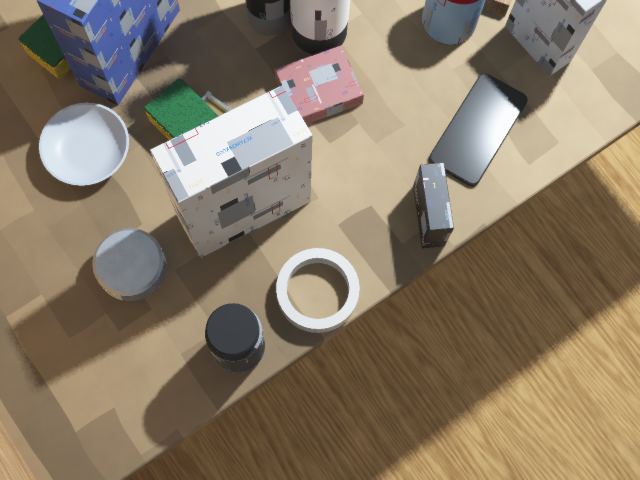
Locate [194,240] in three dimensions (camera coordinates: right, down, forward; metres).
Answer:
(-0.146, 0.001, 1.081)

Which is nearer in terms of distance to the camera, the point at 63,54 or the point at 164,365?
the point at 164,365

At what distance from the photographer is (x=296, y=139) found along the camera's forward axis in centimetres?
97.2

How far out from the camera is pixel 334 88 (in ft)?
3.91

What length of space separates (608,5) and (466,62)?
217mm

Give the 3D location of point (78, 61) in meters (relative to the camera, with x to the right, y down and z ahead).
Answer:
(-0.294, -0.217, 1.130)

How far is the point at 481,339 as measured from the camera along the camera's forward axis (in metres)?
1.80

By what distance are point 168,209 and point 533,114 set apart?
1.607 ft

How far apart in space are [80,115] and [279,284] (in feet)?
1.12

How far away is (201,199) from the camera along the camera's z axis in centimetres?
97.5

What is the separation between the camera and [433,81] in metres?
1.23

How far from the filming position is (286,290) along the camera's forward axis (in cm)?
111.8

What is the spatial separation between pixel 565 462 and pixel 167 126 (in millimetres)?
1032

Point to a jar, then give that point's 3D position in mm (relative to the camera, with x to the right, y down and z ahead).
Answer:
[235, 337], at (-92, 106, 1013)

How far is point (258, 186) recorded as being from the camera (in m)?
1.03

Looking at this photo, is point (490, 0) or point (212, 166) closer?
point (212, 166)

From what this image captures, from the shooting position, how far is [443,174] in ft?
3.64

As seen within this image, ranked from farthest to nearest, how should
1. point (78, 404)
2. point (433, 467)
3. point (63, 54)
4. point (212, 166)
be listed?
1. point (433, 467)
2. point (63, 54)
3. point (78, 404)
4. point (212, 166)

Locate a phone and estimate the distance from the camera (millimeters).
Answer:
(478, 129), 1201 millimeters
